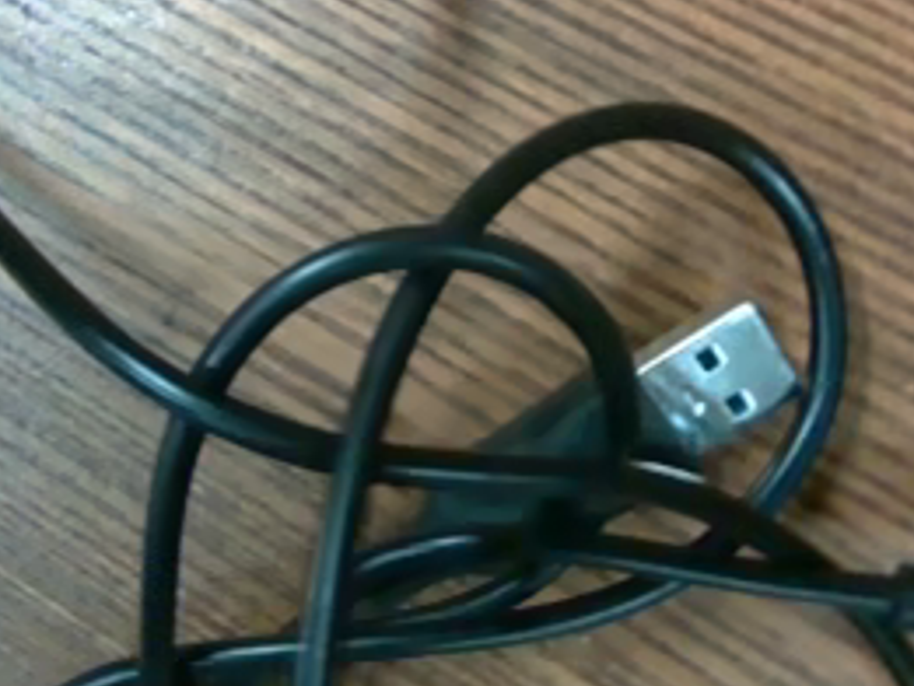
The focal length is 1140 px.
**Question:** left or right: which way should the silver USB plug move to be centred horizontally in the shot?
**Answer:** left

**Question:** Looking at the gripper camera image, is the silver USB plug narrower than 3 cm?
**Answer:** Yes.

